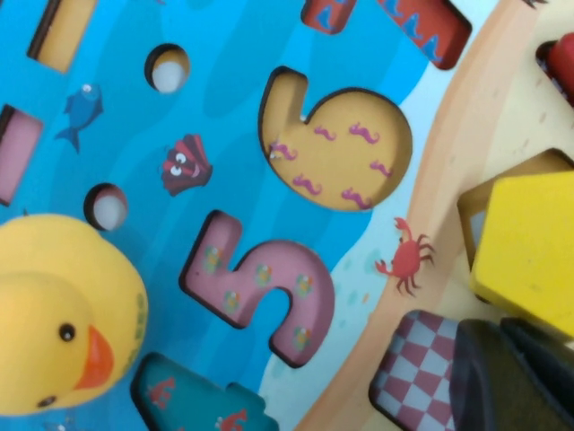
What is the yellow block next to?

The yellow block is next to the dark gripper finger at the lower right.

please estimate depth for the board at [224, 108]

about 12.0 centimeters

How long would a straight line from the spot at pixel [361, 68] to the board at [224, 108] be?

about 3.1 centimeters

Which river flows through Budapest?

The Danube

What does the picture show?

A close-up of a sea-themed children's puzzle board with cut-out slots, some toys resting on it and part of a gripper at the edge.

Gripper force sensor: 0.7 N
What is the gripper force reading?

The gripper force sensor reads 0.7 N.

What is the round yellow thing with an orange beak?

A toy duck

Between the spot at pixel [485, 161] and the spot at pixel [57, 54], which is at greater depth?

the spot at pixel [57, 54]

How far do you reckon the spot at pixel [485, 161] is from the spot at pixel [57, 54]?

about 10.0 centimeters

